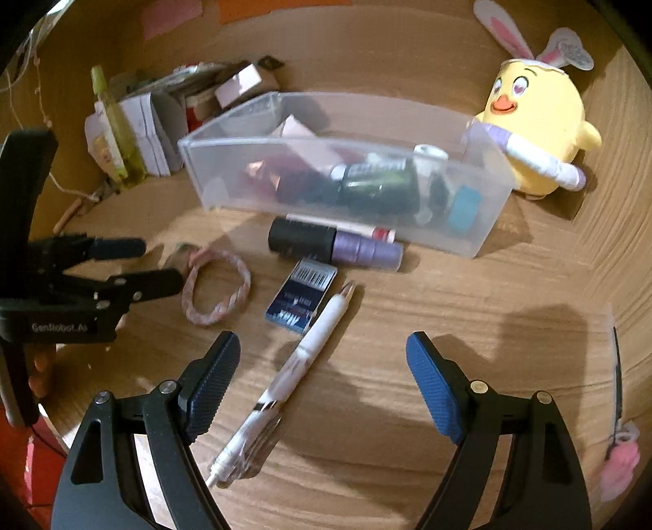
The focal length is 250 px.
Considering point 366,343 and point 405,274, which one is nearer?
point 366,343

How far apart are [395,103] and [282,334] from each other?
26.1cm

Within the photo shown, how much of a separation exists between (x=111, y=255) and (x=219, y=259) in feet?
0.34

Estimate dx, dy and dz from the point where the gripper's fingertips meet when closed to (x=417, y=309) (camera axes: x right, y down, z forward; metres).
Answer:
(0.060, -0.012, 0.019)

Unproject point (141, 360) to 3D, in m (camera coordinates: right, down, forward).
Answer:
(-0.123, 0.061, 0.132)

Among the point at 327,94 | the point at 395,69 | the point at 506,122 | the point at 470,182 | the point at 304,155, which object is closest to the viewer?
the point at 470,182

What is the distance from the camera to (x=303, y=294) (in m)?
0.15

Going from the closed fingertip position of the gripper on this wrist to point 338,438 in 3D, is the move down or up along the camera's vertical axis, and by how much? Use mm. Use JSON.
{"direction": "down", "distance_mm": 47}

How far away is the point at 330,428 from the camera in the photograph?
10.8 cm

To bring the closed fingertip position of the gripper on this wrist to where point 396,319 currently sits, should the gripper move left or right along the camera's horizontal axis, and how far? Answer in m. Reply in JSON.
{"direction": "right", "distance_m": 0.044}

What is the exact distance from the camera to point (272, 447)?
0.333 feet

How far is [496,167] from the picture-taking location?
14.3 centimetres

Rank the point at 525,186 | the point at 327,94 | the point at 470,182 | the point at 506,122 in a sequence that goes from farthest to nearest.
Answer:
the point at 327,94 > the point at 525,186 > the point at 506,122 > the point at 470,182

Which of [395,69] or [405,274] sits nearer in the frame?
[405,274]

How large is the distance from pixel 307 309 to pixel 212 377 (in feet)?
0.25

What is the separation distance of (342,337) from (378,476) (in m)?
0.08

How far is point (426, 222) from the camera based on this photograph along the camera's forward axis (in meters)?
0.17

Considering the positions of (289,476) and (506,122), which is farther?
(506,122)

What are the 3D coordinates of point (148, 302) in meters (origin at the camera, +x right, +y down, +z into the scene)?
(-0.134, 0.025, 0.162)

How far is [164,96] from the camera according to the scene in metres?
0.22

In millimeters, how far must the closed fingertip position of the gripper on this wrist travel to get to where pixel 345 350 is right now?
16

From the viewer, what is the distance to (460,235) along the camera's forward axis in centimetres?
16.1

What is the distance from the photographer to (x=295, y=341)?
0.462ft

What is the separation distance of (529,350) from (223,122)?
0.32 metres

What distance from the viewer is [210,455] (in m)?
0.10

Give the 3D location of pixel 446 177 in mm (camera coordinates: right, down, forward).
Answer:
(75, -56, 131)

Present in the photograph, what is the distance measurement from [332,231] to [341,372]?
0.09 metres
